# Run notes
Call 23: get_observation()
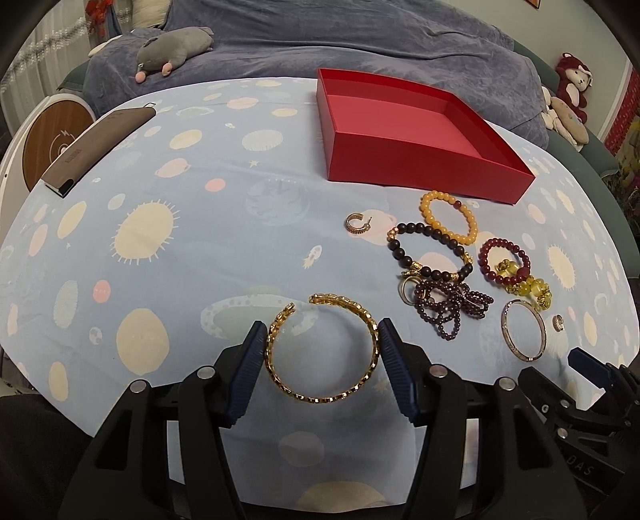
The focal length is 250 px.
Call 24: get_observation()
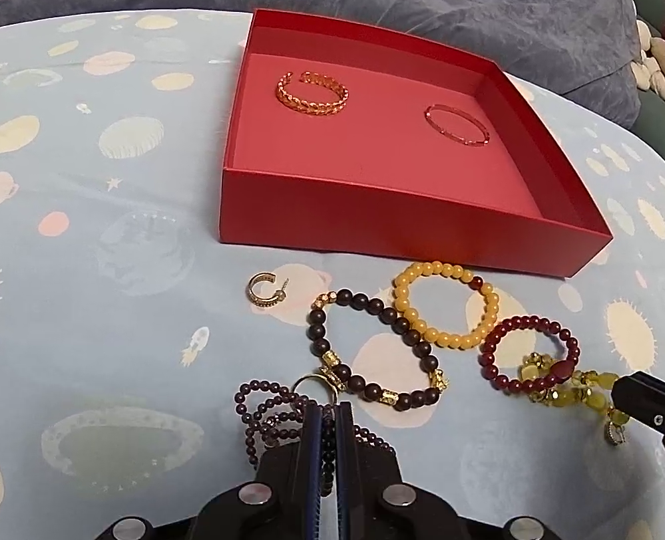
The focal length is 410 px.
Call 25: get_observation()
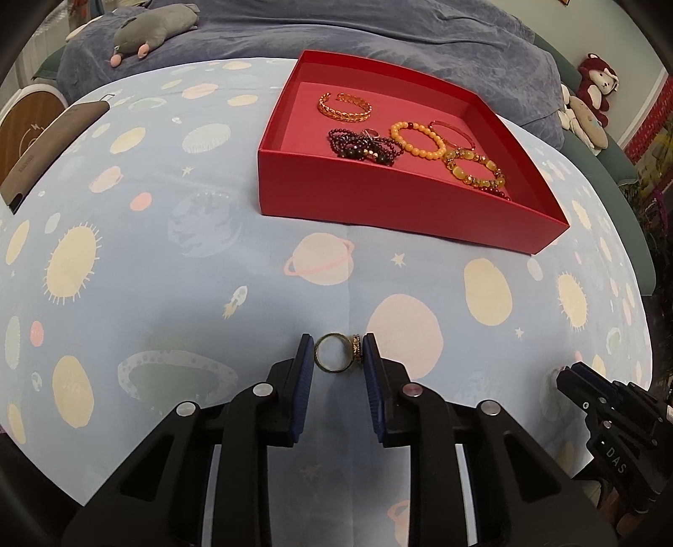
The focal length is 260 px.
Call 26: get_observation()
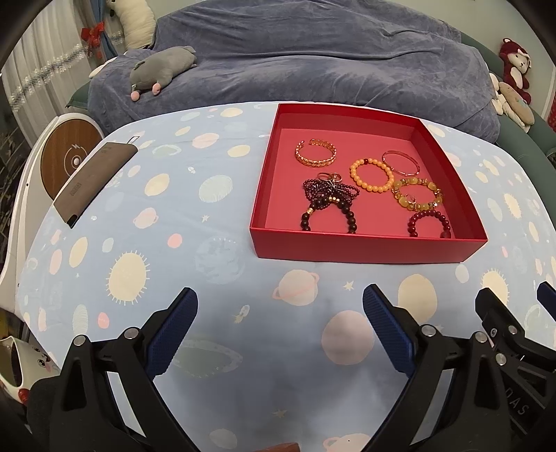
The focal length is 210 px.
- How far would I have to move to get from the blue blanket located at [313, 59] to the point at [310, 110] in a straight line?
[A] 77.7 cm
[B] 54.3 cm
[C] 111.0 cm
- A
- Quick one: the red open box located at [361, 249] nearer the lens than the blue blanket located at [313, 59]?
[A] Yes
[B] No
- A
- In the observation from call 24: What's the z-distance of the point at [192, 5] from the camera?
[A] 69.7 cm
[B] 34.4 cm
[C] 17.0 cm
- A
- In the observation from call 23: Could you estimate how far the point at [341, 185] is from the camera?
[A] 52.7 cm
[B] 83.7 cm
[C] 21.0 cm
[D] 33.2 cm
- C
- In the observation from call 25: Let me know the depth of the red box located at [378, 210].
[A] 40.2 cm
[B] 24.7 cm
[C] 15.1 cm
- C
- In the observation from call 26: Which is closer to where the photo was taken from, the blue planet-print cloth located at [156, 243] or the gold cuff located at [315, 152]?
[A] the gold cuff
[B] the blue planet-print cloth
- B
